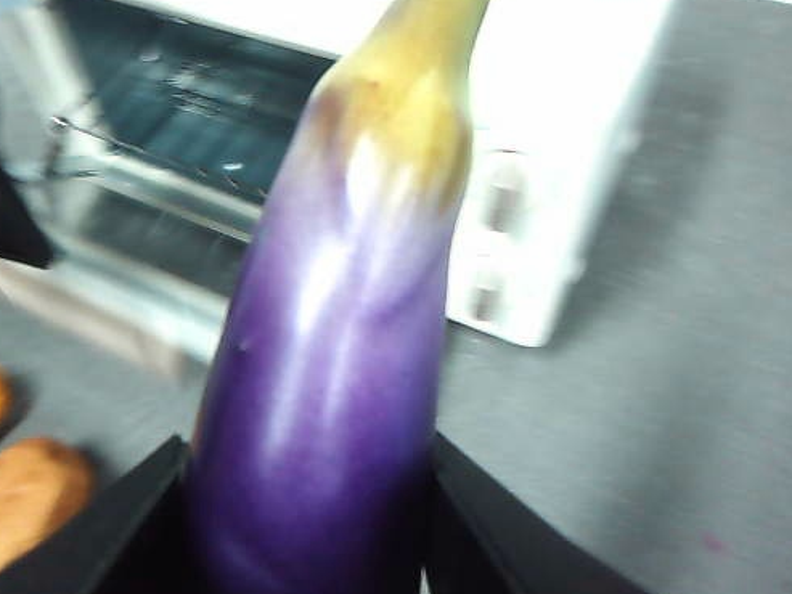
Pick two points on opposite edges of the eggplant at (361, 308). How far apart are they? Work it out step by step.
Actual size: about 2.8 cm
Edge pixels: (234, 293), (443, 319)
Apparent size = sqrt((443 - 234)^2 + (319 - 293)^2) = 211 px
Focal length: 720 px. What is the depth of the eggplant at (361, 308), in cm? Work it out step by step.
Distance from the camera = focal length * actual size / apparent size = 720 * 2.8 / 211 = 9.6 cm
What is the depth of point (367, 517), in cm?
8.9
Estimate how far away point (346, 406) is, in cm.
8.7
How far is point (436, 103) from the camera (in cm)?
9.3
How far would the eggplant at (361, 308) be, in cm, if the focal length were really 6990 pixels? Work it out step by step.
Distance from the camera = focal length * actual size / apparent size = 6990 * 2.8 / 211 = 92.8 cm
